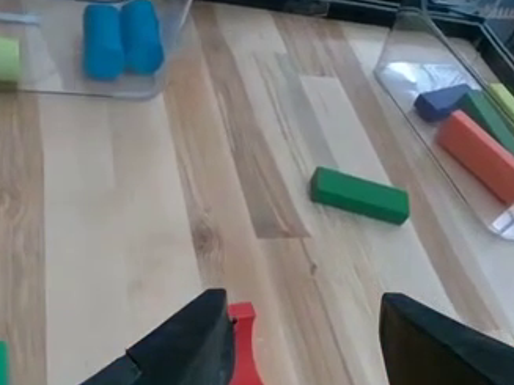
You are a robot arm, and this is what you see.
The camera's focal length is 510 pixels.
How far are the pincers' tips from the green block @ [348, 192], in inches? Digits only.
10.8
left/right distance from the fingertips to the red block @ [466, 142]
Report lengths in inches. Digits only. Use signs: + is right.
6.7
How far away along the pointing direction is the red block @ [466, 142] from the gripper fingertips, in inches? Digits only.
13.8
